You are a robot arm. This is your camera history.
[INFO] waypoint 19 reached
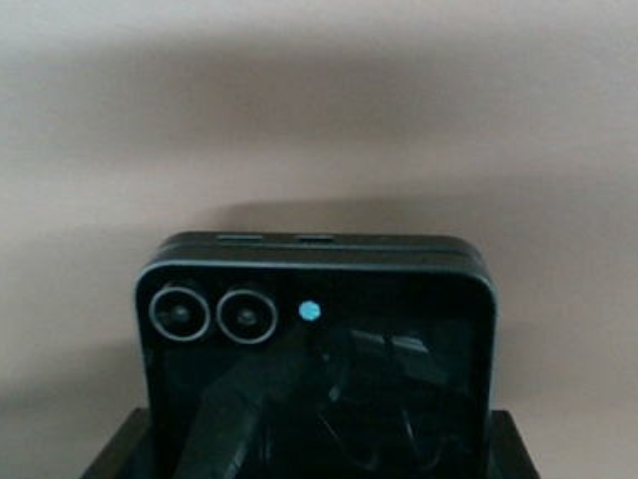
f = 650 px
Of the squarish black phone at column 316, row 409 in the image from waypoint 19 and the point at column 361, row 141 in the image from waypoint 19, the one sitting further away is the point at column 361, row 141 in the image from waypoint 19.
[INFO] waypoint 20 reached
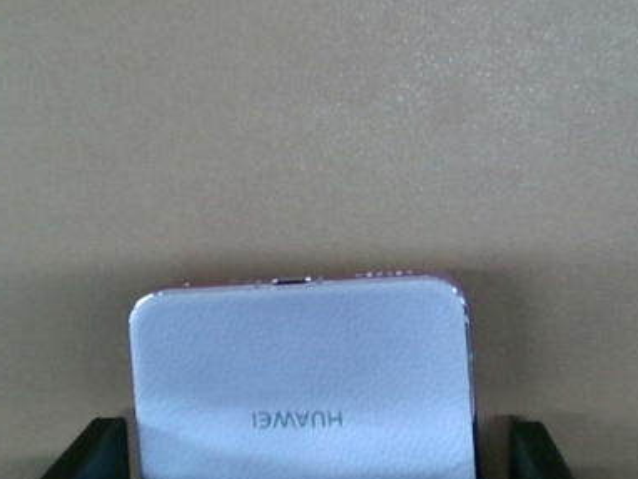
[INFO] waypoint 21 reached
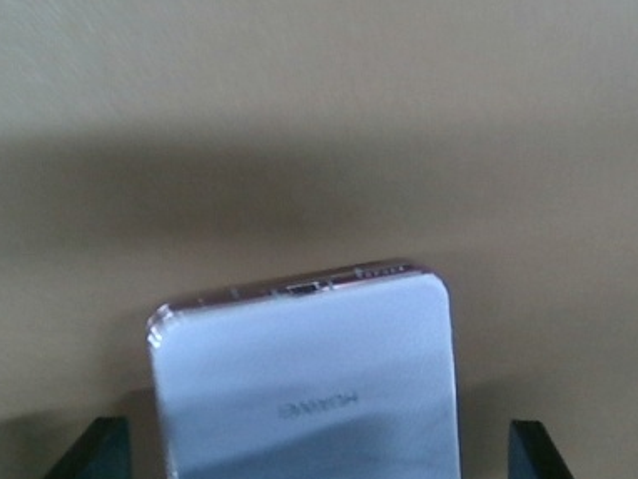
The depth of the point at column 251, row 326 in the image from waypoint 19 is 12.9 centimeters.
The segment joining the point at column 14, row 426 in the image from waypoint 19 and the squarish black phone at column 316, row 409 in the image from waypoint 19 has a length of 10.9 centimeters.
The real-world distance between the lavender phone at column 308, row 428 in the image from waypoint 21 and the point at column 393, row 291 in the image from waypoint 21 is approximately 3.7 centimeters.
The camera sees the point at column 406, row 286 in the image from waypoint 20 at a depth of 13.3 centimeters.
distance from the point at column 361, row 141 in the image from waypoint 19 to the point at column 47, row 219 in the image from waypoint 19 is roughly 8.6 centimeters
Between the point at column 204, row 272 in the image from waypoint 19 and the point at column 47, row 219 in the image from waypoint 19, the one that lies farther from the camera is the point at column 47, row 219 in the image from waypoint 19.
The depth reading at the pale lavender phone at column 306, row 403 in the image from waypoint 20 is 13.8 centimeters.
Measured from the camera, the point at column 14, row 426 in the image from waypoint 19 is 19.6 centimeters away.
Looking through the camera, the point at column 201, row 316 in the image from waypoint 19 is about 12.9 centimeters away.
